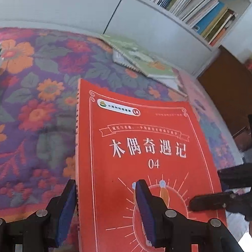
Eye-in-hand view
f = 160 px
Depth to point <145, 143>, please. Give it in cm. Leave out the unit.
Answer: 18.2
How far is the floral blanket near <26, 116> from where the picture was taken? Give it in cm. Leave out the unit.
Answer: 15.2
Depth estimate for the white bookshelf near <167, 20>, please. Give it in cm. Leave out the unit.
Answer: 47.2
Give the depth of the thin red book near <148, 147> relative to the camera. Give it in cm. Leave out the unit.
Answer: 18.1
